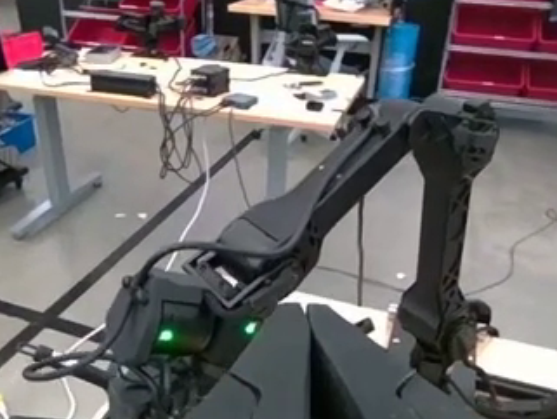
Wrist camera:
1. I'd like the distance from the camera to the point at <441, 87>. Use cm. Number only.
451.7
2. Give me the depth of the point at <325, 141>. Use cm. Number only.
398.8
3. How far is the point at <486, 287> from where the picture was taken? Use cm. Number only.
255.8
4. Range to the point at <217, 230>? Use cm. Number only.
290.8
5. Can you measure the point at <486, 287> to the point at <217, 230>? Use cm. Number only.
132.5
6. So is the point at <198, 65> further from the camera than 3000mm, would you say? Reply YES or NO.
NO
